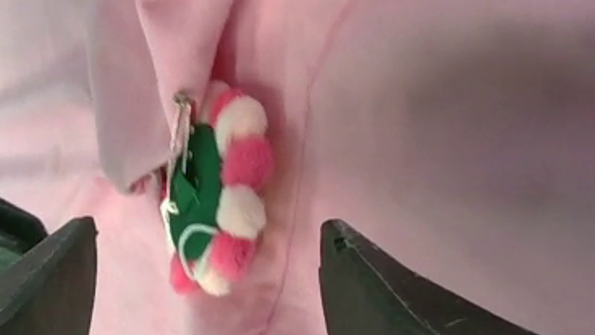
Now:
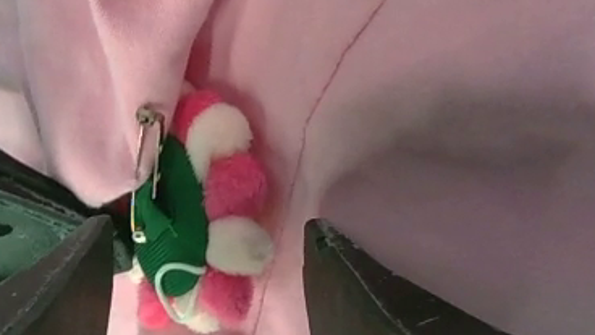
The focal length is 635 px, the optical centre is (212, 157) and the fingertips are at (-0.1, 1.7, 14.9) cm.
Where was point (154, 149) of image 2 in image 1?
[186, 126]
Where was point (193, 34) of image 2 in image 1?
[221, 30]
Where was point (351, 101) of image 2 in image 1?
[346, 67]
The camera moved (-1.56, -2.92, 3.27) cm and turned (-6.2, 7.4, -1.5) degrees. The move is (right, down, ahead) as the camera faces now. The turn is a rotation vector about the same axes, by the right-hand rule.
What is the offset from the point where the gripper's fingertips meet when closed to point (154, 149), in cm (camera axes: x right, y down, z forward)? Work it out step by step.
Match in image 1: (186, 126)
Lens distortion: small
With the camera's turn undone = (186, 126) rotated by (6.2, -7.4, 1.5) degrees = (104, 54)
Disparity in y = 54 - 149 = -95 px
Pixels from centre = 54 - 157 = -103 px
Depth = (focal length * move down - pixels from centre * move ahead) / disparity = (635 * (-2.92) - (-103) * 3.27) / (-95) = (-1854.2 - (-336.81)) / (-95) = -1517.39 / (-95) = 16.0 cm
Right of the camera = (x - centre x) * depth / focal length = (154 - 212) * 16.0 / 635 = -1.5 cm
Down from the camera = (y - centre y) * depth / focal length = (149 - 157) * 16.0 / 635 = -0.2 cm
From the fingertips = (right, down, depth) - fingertips = (-1.5, -0.2, 16.0) - (-0.1, 1.7, 14.9) = (-1.4, -1.9, 1.1) cm
Between the fingers? no
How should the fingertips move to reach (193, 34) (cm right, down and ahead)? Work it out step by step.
Match in image 1: (221, 30)
Lens distortion: small
With the camera's turn undone = (221, 30) rotated by (6.2, -7.4, 1.5) degrees = (142, -45)
Disparity in y = -45 - 34 = -79 px
Pixels from centre = -45 - 157 = -202 px
Depth = (focal length * move down - pixels from centre * move ahead) / disparity = (635 * (-2.92) - (-202) * 3.27) / (-79) = (-1854.2 - (-660.54)) / (-79) = -1193.66 / (-79) = 15.1 cm
Right of the camera = (x - centre x) * depth / focal length = (193 - 212) * 15.1 / 635 = -0.5 cm
Down from the camera = (y - centre y) * depth / focal length = (34 - 157) * 15.1 / 635 = -2.9 cm
From the fingertips = (right, down, depth) - fingertips = (-0.5, -2.9, 15.1) - (-0.1, 1.7, 14.9) = (-0.4, -4.6, 0.2) cm
Between the fingers? no
